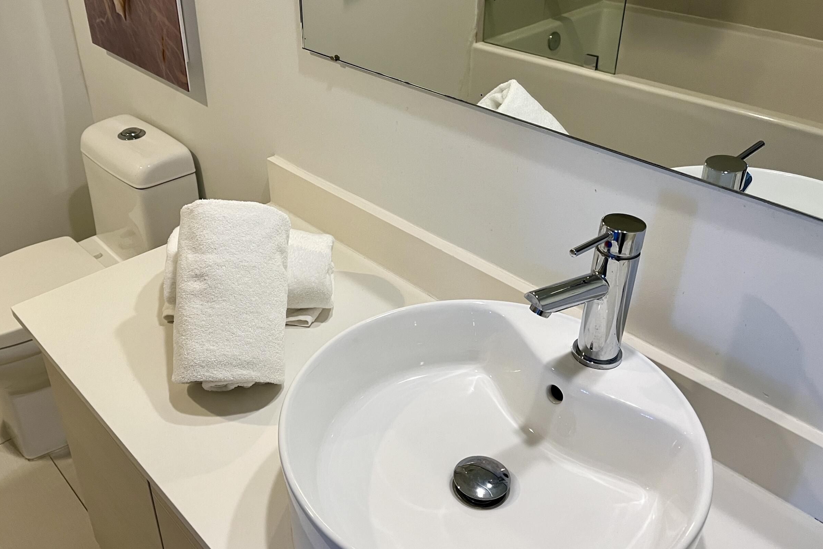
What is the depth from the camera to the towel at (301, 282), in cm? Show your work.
Opposite edges: (163, 274), (332, 280)
Physical size across the view: about 29.1 cm
Size in pixels = sqrt((332 - 163)^2 + (280 - 274)^2) = 169 px
Focal length: about 770 px
Distance = focal length * physical size / size in pixels = 770 * 29.1 / 169 = 132.6 cm
